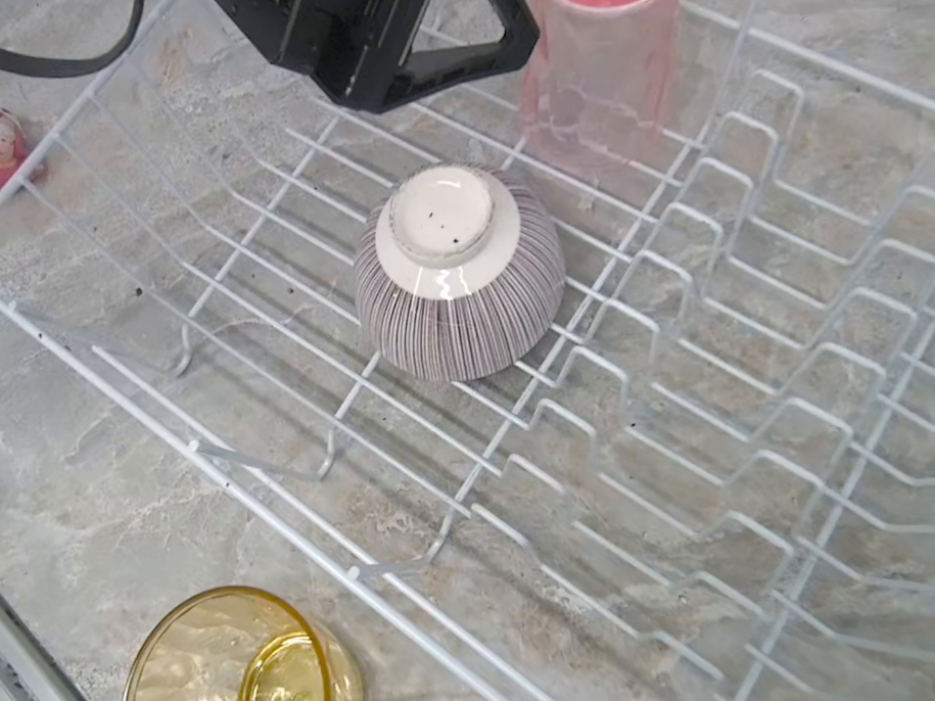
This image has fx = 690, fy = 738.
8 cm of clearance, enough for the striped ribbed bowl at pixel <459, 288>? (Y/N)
N.
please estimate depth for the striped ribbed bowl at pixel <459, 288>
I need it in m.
0.317
